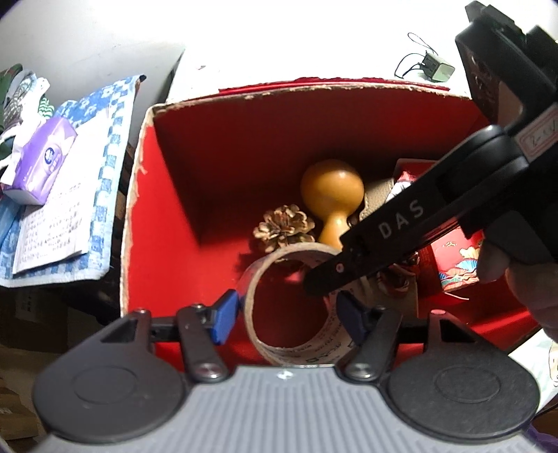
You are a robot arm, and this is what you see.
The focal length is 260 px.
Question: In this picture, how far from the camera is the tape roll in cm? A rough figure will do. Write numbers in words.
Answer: Twenty-two centimetres

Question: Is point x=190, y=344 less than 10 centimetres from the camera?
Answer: Yes

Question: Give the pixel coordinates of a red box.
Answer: x=146, y=223

